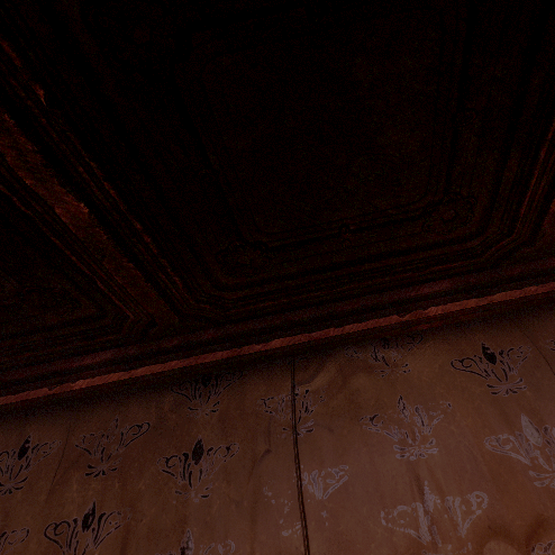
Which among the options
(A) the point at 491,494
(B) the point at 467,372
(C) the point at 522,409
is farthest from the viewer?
(B) the point at 467,372

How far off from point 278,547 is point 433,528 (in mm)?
566

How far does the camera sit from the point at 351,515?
1.40m

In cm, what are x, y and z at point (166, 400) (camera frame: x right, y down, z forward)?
(-53, 59, 188)

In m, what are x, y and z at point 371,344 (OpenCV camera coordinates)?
(0.47, 0.32, 1.78)

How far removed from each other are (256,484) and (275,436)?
19 cm

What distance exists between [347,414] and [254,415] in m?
0.43

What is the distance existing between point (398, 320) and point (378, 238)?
0.45 metres

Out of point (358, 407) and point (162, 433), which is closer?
point (358, 407)

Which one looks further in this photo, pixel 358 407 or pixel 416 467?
pixel 358 407

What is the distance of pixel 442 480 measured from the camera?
4.54 ft

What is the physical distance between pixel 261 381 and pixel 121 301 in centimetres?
75

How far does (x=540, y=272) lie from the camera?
169 centimetres

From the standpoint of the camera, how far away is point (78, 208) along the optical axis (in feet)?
4.26

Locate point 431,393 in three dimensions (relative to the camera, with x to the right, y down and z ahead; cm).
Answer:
(69, 51, 157)

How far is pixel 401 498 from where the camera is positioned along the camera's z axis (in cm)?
139

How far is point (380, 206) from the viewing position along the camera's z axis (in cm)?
138

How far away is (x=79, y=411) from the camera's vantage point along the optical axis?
1965 millimetres

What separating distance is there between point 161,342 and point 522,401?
172 centimetres

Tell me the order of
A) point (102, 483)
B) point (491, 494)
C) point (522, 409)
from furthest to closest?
point (102, 483)
point (522, 409)
point (491, 494)

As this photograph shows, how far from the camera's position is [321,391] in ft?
5.59

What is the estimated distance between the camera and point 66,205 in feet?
4.22
